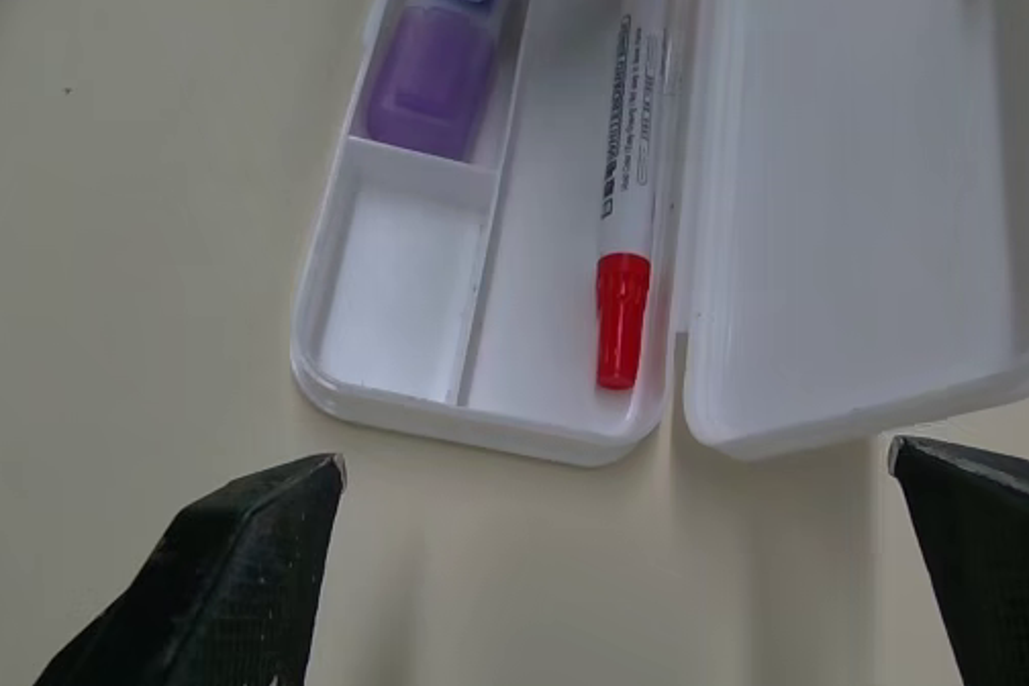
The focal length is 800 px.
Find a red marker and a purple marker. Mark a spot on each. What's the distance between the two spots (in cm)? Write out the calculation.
Red marker: at (640, 62), depth ≈ 21.8 cm
Purple marker: at (435, 74), depth ≈ 19.6 cm
Difference in the image plane ≈ 5.4 cm
Depth difference = 21.8 - 19.6 = 2.2 cm
Straight-line distance = √(difference in the image plane² + depth difference²) = √(5.4² + 2.2²) = 5.8 cm
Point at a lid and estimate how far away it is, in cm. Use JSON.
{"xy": [897, 205], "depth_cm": 14.9}
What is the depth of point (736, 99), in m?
0.209
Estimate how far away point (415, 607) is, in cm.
17.3
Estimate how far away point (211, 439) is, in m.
0.173
